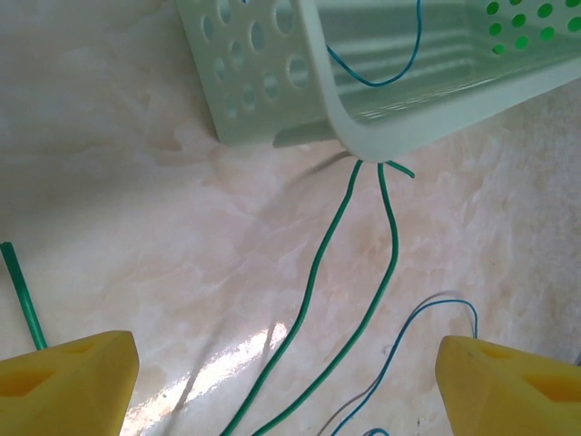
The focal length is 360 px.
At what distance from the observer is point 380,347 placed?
9.02 inches

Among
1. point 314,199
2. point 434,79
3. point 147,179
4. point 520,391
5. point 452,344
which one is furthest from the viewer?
point 434,79

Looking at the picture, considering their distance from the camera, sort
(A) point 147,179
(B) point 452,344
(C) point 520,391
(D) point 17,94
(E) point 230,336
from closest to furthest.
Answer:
(C) point 520,391 → (B) point 452,344 → (D) point 17,94 → (A) point 147,179 → (E) point 230,336

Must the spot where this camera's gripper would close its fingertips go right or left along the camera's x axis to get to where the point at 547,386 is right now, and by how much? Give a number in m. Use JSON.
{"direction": "right", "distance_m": 0.052}

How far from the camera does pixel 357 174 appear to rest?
210 millimetres

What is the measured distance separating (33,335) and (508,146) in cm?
37.6

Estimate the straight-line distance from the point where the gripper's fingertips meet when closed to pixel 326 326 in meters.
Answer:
0.113

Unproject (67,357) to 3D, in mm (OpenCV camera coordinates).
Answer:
(-46, 29, 76)

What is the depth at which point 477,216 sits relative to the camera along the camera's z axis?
29.8cm

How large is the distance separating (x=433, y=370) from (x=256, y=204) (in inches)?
7.71

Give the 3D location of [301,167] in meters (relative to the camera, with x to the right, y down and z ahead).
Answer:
(0.009, -0.028, 0.188)

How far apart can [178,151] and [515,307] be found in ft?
1.156

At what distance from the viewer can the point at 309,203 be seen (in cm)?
19.1

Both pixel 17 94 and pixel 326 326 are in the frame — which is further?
pixel 326 326

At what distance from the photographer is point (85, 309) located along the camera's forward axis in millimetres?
131

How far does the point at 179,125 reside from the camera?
0.491ft

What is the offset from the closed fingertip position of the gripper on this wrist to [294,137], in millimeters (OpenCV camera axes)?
(2, -60, 17)

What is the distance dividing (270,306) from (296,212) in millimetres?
50

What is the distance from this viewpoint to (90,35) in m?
0.130

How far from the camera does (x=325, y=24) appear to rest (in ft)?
0.629

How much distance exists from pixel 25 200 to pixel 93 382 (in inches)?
3.02

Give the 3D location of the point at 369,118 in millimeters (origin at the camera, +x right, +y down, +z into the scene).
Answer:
(25, -30, 105)

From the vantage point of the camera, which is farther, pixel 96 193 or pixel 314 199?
pixel 314 199

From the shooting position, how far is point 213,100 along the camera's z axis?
0.481 feet

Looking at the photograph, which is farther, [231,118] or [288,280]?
[288,280]

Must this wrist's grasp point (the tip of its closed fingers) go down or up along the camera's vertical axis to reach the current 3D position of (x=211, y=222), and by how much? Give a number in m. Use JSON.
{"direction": "up", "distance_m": 0.033}

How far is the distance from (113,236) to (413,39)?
8.72 inches
